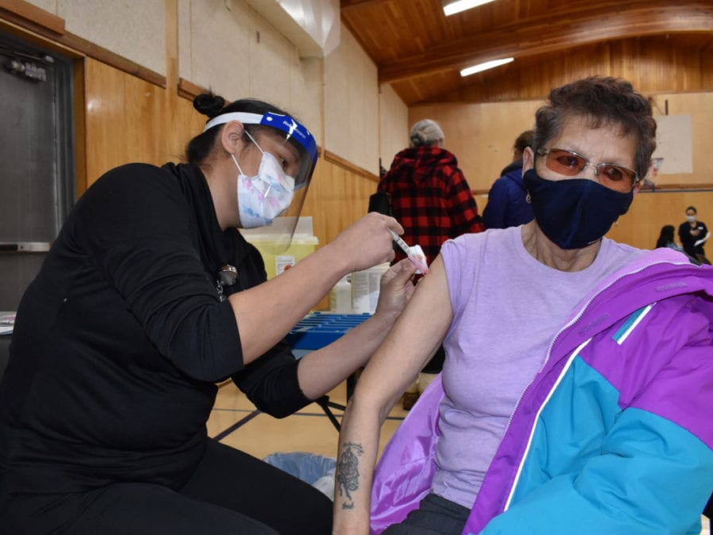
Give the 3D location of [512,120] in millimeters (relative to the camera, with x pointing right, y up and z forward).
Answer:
(2834, 2682, 11213)

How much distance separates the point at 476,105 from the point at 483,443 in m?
11.0

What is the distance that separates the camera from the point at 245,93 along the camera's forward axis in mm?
4806

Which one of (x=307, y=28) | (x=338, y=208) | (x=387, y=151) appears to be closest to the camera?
(x=307, y=28)

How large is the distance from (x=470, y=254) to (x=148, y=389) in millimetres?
631

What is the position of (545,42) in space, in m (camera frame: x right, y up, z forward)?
(2.87, 3.42, 9.36)

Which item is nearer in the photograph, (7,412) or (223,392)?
(7,412)

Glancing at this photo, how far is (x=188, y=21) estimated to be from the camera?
397 cm

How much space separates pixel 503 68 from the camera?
11.0m

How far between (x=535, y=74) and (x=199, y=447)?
1113 centimetres

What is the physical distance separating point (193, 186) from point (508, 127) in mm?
10736

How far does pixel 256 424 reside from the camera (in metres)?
3.23

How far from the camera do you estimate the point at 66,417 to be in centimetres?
103

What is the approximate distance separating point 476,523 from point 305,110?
558 centimetres

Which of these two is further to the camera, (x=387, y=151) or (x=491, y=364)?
(x=387, y=151)

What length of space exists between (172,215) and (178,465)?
0.49 m

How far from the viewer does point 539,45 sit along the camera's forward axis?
9.35m

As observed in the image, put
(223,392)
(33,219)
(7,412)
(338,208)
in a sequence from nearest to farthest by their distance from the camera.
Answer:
(7,412)
(33,219)
(223,392)
(338,208)

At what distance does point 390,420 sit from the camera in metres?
3.31

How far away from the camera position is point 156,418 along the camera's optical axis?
1.09 meters

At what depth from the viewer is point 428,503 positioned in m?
1.07

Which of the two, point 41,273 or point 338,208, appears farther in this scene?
point 338,208

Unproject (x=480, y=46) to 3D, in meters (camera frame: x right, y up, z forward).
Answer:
(1.85, 3.30, 9.19)
